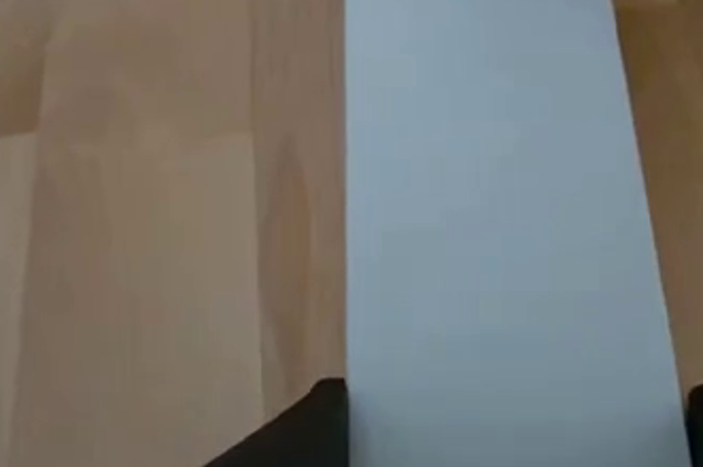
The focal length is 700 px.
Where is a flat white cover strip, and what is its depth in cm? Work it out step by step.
Pixel: (498, 236)
Edges: (346, 301), (662, 297)
Size in the image = sqrt((662 - 346)^2 + (301 - 297)^2) = 316 px
Real size ≈ 5.1 cm
Depth = focal length * real size / size in the image = 700 * 5.1 / 316 = 11.3 cm
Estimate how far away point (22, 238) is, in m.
0.131
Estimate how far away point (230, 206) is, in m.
0.132
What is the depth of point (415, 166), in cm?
11.9
